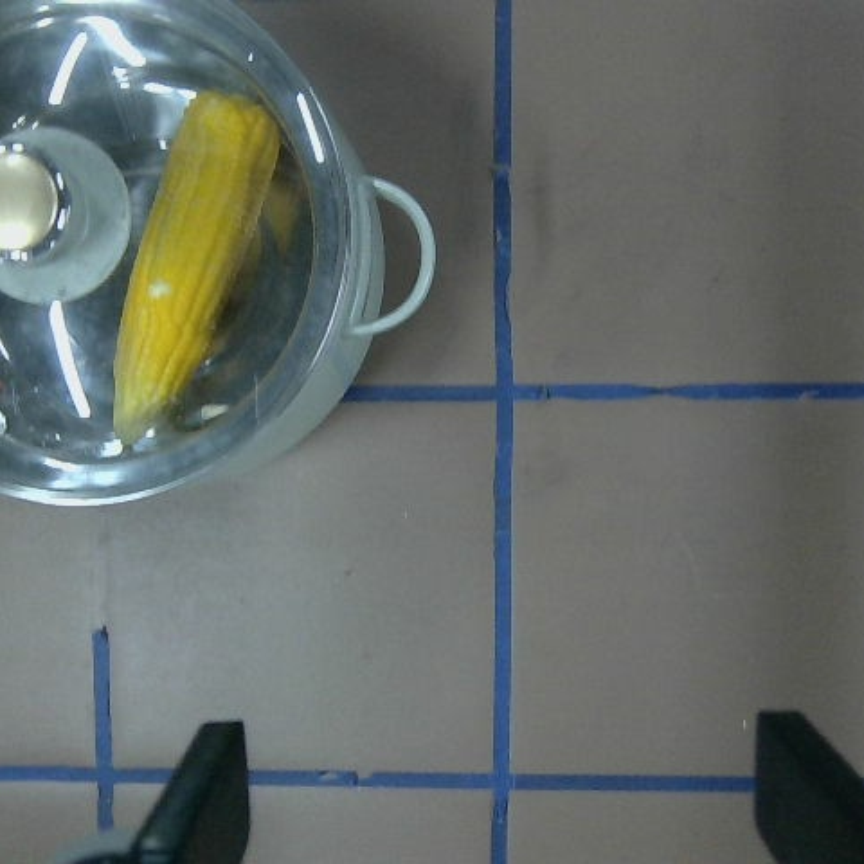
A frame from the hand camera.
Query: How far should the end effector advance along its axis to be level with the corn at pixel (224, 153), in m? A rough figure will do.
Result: Still 0.26 metres.
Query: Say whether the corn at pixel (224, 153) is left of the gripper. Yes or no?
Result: Yes.
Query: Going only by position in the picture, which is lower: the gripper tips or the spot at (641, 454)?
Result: The gripper tips are lower in the picture.
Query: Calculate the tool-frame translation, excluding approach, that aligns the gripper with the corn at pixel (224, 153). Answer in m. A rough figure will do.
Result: It's 0.11 metres left and 0.16 metres up.
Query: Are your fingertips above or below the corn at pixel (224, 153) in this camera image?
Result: In the camera image, the fingertips are below the corn at pixel (224, 153).
